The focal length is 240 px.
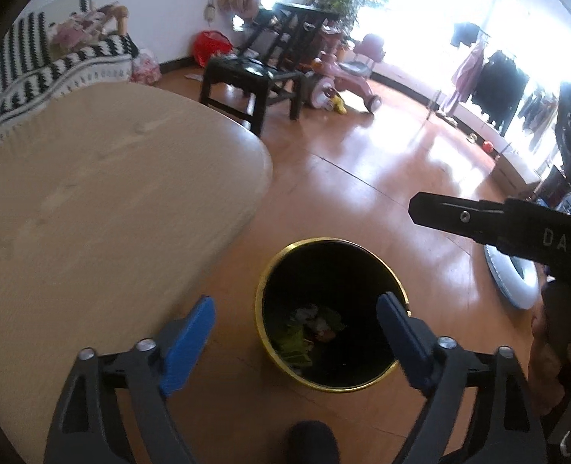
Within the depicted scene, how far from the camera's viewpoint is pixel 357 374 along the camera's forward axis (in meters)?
0.34

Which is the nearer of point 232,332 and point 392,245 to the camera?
point 232,332

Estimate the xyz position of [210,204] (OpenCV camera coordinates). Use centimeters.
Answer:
(-4.9, -1.8, 14.8)

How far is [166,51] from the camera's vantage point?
130.0 cm

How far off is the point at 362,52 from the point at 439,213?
168.4cm

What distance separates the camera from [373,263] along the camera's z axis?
0.38 metres

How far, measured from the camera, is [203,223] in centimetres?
13.9

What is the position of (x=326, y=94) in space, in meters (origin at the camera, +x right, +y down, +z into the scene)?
(0.234, -0.799, 1.182)

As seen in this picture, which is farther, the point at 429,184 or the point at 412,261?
the point at 429,184

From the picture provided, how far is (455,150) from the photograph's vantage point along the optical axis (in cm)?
158.2

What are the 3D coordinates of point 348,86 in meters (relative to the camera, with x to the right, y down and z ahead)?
(0.437, -1.036, 1.385)

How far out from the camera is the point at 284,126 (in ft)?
3.56

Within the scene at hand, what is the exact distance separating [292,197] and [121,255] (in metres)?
0.70

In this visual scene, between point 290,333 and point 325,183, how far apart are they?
58.6 cm

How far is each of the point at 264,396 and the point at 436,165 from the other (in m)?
1.53

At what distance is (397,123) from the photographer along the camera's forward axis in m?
1.52

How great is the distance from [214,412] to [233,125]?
0.54 meters

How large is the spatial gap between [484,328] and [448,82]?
230.2 cm

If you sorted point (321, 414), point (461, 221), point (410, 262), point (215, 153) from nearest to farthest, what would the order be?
point (461, 221) < point (215, 153) < point (321, 414) < point (410, 262)

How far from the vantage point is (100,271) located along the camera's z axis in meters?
0.10

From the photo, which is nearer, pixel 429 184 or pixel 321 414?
pixel 321 414

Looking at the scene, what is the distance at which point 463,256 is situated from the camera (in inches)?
31.64

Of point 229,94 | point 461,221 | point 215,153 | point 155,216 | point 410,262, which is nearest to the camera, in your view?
point 461,221
